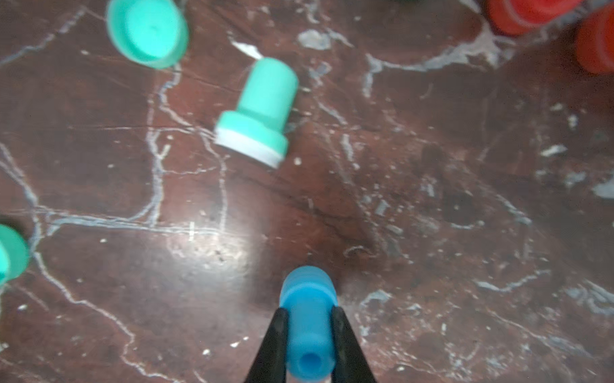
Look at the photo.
How much distance separates the camera from the blue stamp located at column 309, row 327?
(A) 7 in
(B) 3 in
=> B
How much distance separates the camera from the teal stamp located at column 258, row 110?
(A) 5 in
(B) 3 in
(C) 2 in
=> B
How much distance separates the camera from the spot at column 259, row 205?
(A) 19 in
(B) 9 in
(C) 4 in
=> C
How much distance separates the camera from the spot at column 536, row 232?
(A) 1 in
(B) 2 in
(C) 4 in
(D) 3 in
=> C
How much distance separates the camera from the spot at column 433, row 44?
(A) 14 in
(B) 7 in
(C) 4 in
=> C
How much distance separates the camera from the spot at column 117, row 87?
(A) 6 in
(B) 2 in
(C) 1 in
(D) 4 in
=> D
Can you tell how far the spot at column 455, row 71 is from the camera?
(A) 5 in
(B) 4 in
(C) 3 in
(D) 8 in
=> B
